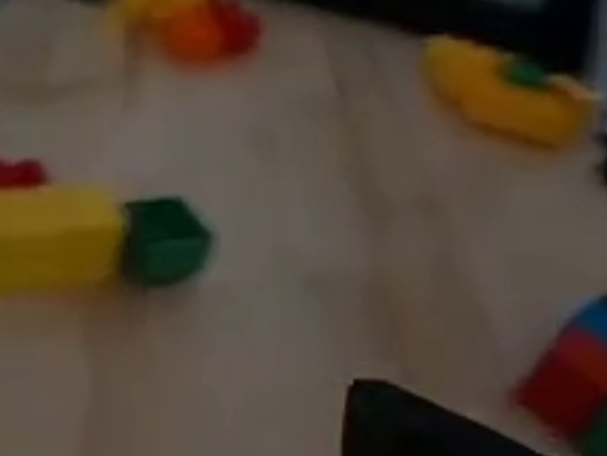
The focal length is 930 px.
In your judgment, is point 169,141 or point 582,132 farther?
point 582,132

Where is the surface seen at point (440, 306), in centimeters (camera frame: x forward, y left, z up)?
(46.7, -6.3, -3.8)

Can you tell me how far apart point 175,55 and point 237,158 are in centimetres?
11.8

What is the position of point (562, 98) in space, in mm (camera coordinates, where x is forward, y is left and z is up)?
(685, -169, 87)

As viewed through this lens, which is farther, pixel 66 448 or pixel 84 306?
pixel 84 306

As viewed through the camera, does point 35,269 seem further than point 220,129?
No

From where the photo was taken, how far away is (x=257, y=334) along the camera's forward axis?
1.302ft

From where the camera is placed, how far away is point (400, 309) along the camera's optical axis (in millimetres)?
452

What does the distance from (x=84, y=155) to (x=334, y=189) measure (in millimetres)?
142

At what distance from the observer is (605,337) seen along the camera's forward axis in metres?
0.430

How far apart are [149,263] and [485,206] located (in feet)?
0.820

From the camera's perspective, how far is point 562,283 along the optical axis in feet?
1.728

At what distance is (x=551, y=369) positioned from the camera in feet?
1.347

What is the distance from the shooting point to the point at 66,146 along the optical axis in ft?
1.531

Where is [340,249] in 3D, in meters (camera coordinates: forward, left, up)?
(0.477, -0.016, -0.011)

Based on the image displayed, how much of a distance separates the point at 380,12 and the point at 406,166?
242 millimetres

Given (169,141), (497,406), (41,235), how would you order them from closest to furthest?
1. (41,235)
2. (497,406)
3. (169,141)

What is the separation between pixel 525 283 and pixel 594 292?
0.041 m

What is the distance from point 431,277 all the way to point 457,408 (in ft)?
0.304

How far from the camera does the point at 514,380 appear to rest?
0.437 meters

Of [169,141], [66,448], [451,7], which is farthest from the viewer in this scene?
[451,7]

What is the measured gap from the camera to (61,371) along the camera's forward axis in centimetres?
33.6

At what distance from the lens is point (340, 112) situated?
0.610 metres
